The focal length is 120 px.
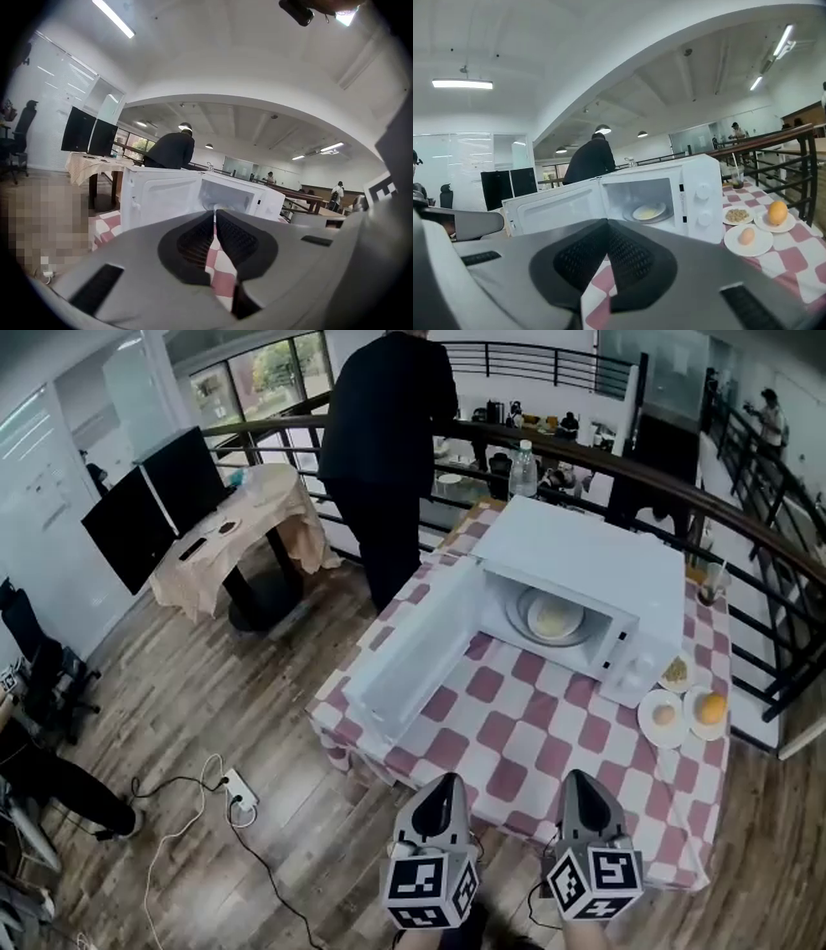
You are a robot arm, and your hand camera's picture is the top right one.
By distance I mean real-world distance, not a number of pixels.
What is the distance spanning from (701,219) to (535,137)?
3669mm

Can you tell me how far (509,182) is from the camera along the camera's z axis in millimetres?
1256

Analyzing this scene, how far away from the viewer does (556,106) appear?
2021 mm

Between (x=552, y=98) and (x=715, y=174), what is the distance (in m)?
2.853

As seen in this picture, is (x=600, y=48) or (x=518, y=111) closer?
(x=600, y=48)

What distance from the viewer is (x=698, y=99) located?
4.017m

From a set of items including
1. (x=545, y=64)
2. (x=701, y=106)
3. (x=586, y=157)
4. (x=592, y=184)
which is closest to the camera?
(x=592, y=184)

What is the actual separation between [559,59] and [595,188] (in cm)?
288.0

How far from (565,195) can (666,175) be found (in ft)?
1.081

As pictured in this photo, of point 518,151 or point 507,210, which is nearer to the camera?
point 507,210

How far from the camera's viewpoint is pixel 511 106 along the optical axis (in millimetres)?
2269

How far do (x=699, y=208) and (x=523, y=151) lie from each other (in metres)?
3.749

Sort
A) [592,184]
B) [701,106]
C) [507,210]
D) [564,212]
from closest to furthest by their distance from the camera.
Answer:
[507,210], [564,212], [592,184], [701,106]

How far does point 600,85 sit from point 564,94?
0.858 m

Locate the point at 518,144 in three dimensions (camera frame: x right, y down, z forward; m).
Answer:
(-2.729, -0.531, 2.585)

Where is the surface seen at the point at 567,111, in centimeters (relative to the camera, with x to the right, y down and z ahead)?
(-90.7, -94.8, 186.6)

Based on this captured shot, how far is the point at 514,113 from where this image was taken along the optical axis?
7.750ft

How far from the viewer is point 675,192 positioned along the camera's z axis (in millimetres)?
348

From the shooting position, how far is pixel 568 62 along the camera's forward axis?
1670 mm

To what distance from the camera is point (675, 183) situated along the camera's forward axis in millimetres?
344

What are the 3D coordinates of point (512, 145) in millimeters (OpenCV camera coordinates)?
(-2821, -492, 2437)

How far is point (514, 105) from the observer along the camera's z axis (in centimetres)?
233.7
